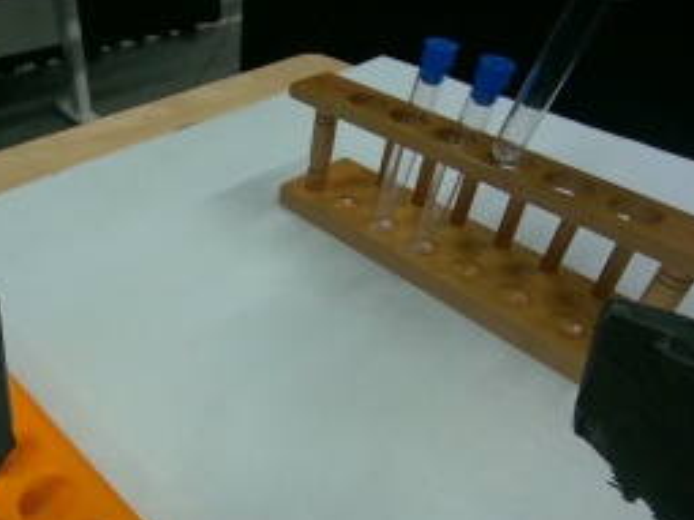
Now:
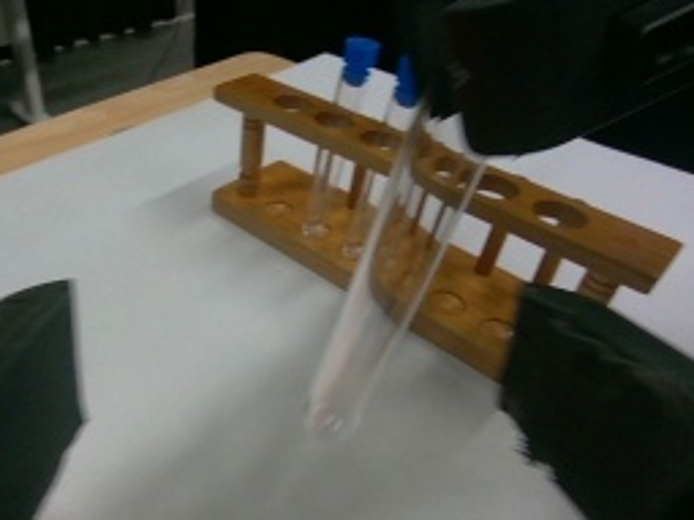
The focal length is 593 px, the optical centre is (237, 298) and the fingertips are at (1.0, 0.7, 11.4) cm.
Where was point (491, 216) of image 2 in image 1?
[563, 211]
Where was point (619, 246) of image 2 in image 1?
out of view
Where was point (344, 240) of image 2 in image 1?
[411, 235]
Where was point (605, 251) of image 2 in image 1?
[681, 247]
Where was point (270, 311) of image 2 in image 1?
[338, 301]
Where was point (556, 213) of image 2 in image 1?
[629, 210]
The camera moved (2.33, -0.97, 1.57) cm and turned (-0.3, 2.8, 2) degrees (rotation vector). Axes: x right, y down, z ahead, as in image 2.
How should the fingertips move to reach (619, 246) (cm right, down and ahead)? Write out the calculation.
Same point in image 1: out of view, so can't triangulate
Depth by eye ≈ 23.5 cm
Right of the camera ≈ 15.3 cm
Down from the camera ≈ -2.1 cm
From the fingertips = (right, down, depth) - fingertips = (15.3, -2.1, 23.5) - (1.0, 0.7, 11.4) = (14.3, -2.8, 12.1) cm
If I closed now, would that point be between the fingertips? no
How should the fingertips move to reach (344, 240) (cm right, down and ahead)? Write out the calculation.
Same point in image 1: (411, 235)
Lens distortion: small
Without the rotation = (411, 235) rotated by (0.3, -2.8, -2) degrees = (378, 227)
Shift in x = 378 - 344 = 34 px
Pixels from centre = 378 - 237 = 141 px
Depth = (focal length * move right - pixels from centre * move ahead) / shift = (593 * 2.33 - 141 * 1.57) / 34 = (1381.69 - 221.37) / 34 = 1160.32 / 34 = 34.1 cm
Right of the camera = (x - centre x) * depth / focal length = (344 - 237) * 34.1 / 593 = 6.2 cm
Down from the camera = (y - centre y) * depth / focal length = (240 - 298) * 34.1 / 593 = -3.3 cm
From the fingertips = (right, down, depth) - fingertips = (6.2, -3.3, 34.1) - (1.0, 0.7, 11.4) = (5.2, -4.0, 22.7) cm
If I closed now, would that point be between the fingertips? no
